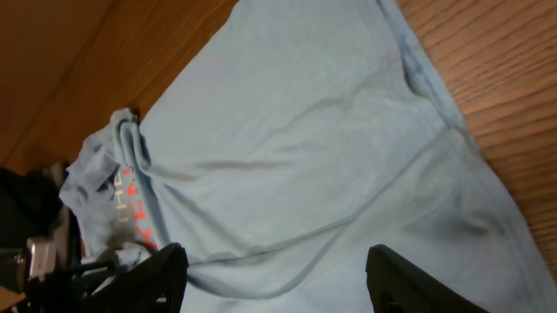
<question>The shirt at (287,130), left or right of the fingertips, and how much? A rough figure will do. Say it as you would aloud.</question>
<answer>Right by ten millimetres</answer>
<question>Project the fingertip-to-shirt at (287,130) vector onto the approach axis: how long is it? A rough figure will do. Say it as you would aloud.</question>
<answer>One hundred ninety-nine millimetres</answer>
